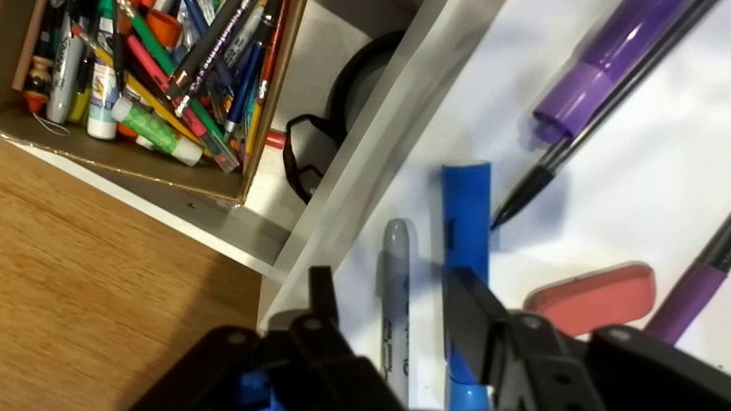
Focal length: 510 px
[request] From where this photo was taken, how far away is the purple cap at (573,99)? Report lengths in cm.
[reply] 18.4 cm
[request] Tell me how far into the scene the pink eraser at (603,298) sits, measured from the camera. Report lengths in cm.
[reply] 21.1 cm
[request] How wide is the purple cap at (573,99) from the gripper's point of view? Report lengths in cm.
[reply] 1.7 cm
